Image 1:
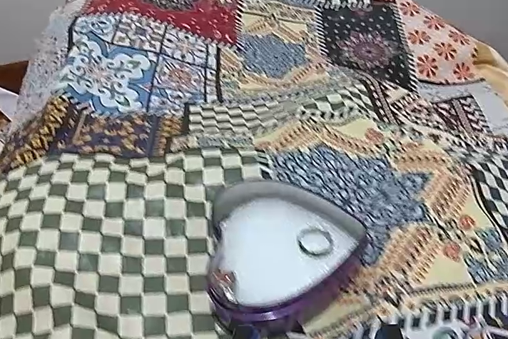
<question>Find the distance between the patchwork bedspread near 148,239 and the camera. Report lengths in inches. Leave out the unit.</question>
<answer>11.1</answer>
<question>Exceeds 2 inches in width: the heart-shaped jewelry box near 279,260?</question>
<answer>yes</answer>
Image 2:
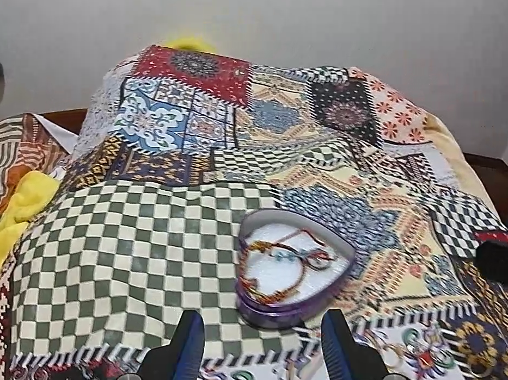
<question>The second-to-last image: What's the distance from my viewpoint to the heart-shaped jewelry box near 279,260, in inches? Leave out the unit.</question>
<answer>10.3</answer>
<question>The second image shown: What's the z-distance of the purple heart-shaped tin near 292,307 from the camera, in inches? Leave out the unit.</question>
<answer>9.2</answer>
